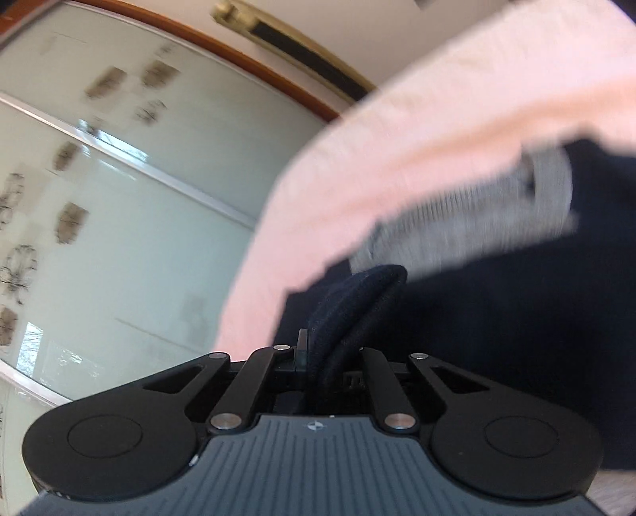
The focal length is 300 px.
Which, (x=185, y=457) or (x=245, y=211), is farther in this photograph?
(x=245, y=211)

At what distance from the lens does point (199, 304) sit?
85.3cm

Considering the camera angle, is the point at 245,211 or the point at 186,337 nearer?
the point at 186,337

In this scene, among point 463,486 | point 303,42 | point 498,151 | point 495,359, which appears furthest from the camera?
point 303,42

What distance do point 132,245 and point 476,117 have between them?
35.10 inches

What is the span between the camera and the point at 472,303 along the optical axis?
16.0cm

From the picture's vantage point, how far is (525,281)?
0.135 meters

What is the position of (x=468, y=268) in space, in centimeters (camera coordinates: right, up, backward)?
(9.8, 0.0, -17.3)

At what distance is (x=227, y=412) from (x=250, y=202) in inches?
41.61

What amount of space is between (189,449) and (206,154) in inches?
44.21

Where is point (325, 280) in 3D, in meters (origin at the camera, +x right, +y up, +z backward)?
(0.010, -0.013, -0.319)

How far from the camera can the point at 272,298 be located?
418 mm

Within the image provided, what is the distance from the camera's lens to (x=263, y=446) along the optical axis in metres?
0.050

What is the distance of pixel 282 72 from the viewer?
3.941 feet

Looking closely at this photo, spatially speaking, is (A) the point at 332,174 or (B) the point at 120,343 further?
(B) the point at 120,343

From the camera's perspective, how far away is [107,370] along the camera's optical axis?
2.098 feet

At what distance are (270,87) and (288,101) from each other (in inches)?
4.73

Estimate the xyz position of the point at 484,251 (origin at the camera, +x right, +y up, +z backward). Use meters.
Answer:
(0.107, 0.011, -0.167)

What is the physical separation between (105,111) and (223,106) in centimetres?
50.9

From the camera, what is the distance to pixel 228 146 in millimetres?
1060

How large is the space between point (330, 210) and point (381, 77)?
105.6 centimetres

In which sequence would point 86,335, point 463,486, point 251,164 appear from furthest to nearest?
point 251,164
point 86,335
point 463,486

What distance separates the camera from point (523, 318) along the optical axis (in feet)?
0.417
